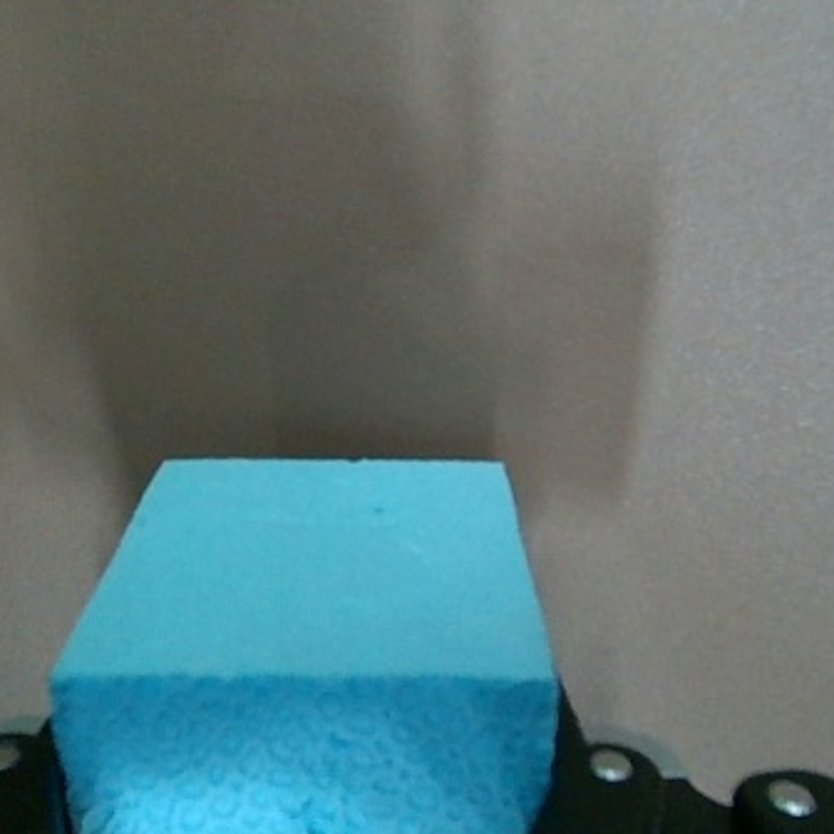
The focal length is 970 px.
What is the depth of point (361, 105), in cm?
15.5
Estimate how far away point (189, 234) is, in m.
0.165
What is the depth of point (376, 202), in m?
0.159
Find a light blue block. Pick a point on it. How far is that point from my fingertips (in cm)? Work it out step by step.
Where the fingertips would meet: pixel (329, 704), depth ≈ 16.4 cm
Light blue block: pixel (309, 691), depth ≈ 11.0 cm
Forward = object depth - fingertip depth = 11.0 - 16.4 = -5.4 cm
Right of the fingertips ≈ 0.1 cm
Down from the fingertips ≈ -2.2 cm
Distance = √(forward² + right² + down²) = √((-5.4)² + 0.1² + (-2.2)²) = 5.8 cm
